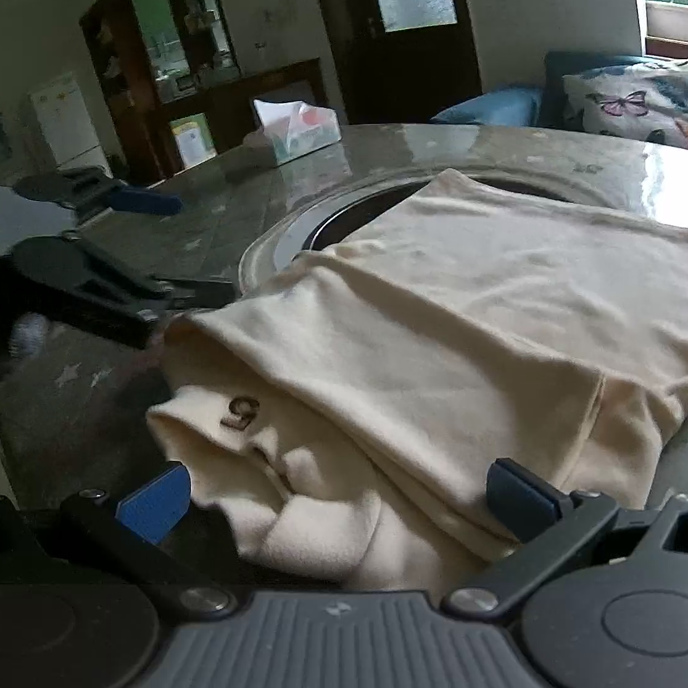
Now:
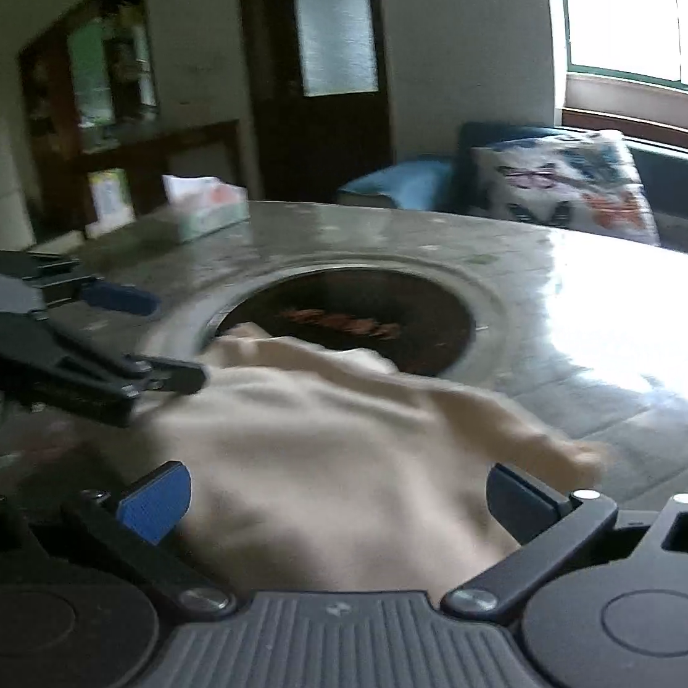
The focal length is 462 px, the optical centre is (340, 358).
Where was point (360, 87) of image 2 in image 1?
[438, 20]
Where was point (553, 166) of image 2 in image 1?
[643, 94]
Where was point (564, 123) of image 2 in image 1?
[649, 52]
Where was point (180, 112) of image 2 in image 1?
[257, 56]
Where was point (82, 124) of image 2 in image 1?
[157, 77]
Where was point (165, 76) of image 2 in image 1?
[237, 23]
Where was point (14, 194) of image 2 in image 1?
[94, 151]
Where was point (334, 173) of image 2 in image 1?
[422, 105]
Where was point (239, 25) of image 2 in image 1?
out of view
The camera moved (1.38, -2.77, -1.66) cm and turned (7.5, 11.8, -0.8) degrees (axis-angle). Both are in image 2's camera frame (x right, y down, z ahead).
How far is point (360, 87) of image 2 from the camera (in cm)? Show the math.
Same point in image 1: (438, 20)
Lens distortion: too large to triangulate
Depth by eye: about 219.6 cm
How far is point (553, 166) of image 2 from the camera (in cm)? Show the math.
Same point in image 1: (643, 94)
Lens distortion: too large to triangulate
Depth by eye: about 137.3 cm
